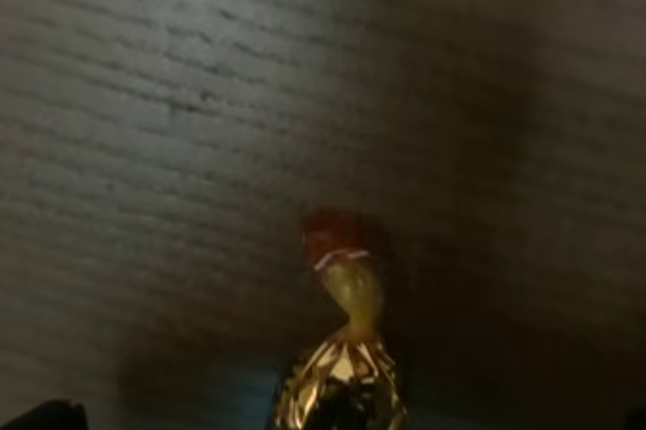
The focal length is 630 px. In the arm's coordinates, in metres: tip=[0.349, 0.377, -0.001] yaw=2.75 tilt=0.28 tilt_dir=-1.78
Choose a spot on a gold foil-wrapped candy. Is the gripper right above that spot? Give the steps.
Gold foil-wrapped candy: pixel (340, 409)
Going straight down, the gripper lands at: (363, 408)
Error right in the image ~ -0.003 m
Error up in the image ~ 0.003 m
Image right, in the arm's axes = (cos(yaw), sin(yaw)) = (cos(2.75), sin(2.75)) = (-0.924, 0.382)
Image up, in the arm's axes = (-sin(yaw), cos(yaw)) = (-0.382, -0.924)
Move = error right * image right + error up * image up = -0.003 * (-0.924, 0.382) + 0.003 * (-0.382, -0.924) = (0.002, -0.004) m
New position = tip + move = (0.349, 0.377) + (0.002, -0.004) = (0.351, 0.373) m
Distance to move = sqrt(0.002**2 + (-0.004)**2) = 0.004 m
Lined up (within 0.02 m)? 0.004 < 0.02, so yes
